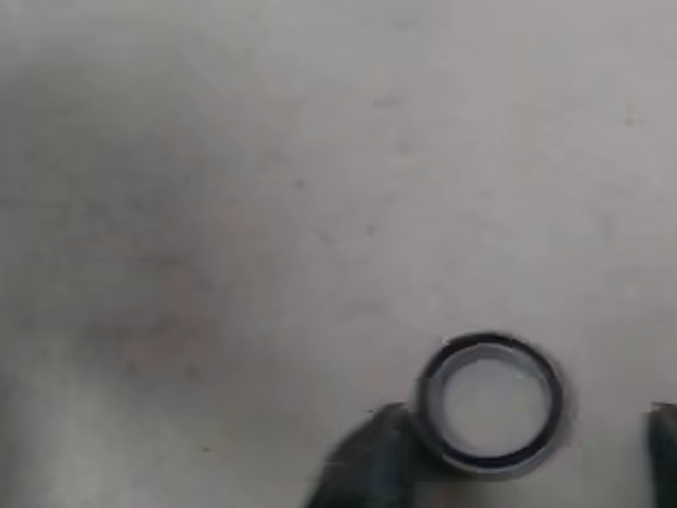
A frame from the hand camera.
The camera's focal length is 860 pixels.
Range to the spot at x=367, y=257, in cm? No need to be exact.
12 cm
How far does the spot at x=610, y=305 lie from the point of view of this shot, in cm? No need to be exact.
11 cm
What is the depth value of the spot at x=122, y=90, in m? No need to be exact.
0.15 m
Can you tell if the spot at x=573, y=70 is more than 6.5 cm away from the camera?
yes
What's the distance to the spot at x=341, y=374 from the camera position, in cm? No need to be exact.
11 cm
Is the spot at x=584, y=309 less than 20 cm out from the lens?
yes
